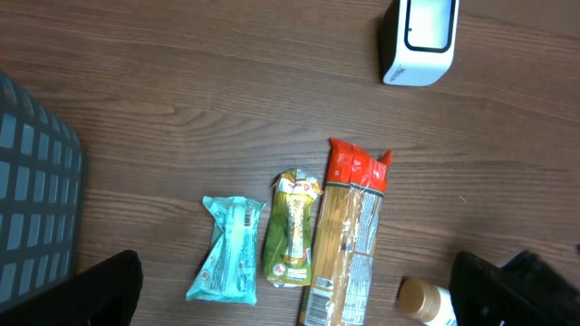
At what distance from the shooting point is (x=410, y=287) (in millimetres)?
394

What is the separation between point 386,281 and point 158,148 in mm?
359

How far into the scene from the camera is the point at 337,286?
1.153ft

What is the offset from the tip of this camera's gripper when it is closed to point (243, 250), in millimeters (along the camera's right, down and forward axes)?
(-56, 69, 253)

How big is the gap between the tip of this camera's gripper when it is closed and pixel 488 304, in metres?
0.055

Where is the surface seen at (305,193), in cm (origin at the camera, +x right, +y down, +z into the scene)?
(1.8, 3.6, 35.9)

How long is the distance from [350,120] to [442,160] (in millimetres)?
159

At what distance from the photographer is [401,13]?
0.399 m

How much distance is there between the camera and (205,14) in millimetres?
434

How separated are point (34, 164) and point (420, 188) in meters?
0.458

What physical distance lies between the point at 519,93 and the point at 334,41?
33.8 cm

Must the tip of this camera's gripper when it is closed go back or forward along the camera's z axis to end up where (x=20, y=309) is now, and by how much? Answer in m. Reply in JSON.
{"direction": "back", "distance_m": 0.035}

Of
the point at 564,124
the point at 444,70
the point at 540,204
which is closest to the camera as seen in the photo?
the point at 444,70

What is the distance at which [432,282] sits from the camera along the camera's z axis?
41.6cm

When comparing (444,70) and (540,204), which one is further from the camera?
(540,204)

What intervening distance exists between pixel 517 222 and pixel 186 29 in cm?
58.5

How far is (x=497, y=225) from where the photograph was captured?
0.450 m

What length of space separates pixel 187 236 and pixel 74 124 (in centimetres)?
20.5

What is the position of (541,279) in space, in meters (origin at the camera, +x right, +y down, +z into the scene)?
(0.266, 0.123, 0.309)

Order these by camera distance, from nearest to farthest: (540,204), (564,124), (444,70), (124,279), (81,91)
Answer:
1. (124,279)
2. (81,91)
3. (444,70)
4. (540,204)
5. (564,124)

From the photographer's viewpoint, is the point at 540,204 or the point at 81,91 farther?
the point at 540,204

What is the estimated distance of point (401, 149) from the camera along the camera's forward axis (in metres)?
0.447

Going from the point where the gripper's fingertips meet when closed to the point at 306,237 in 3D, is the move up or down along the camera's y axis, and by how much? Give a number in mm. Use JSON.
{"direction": "down", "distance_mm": 57}

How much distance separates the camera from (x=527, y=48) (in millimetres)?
526

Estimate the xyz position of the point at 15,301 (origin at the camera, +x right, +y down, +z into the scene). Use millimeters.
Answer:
(-225, 112, 239)

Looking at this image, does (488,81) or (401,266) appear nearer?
(401,266)

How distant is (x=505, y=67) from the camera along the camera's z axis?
0.510 meters
